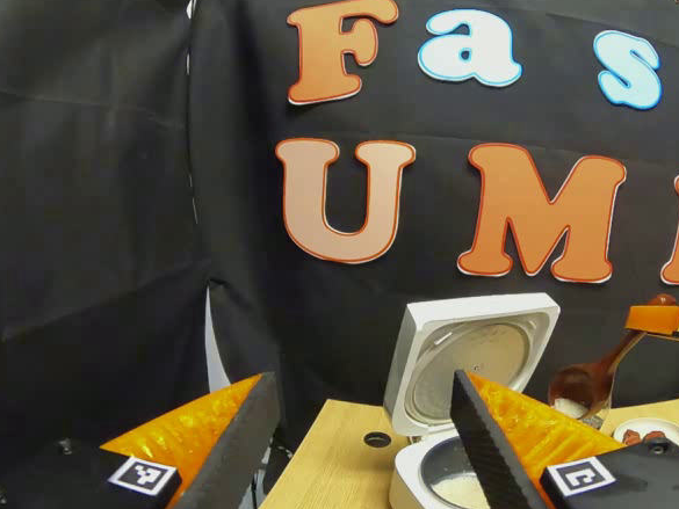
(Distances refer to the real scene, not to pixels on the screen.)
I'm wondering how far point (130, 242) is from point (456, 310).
About 0.614 m

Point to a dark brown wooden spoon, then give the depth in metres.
(591, 375), 0.330 m

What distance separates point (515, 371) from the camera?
About 0.470 m

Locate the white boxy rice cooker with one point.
(447, 491)

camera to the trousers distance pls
Not in this picture

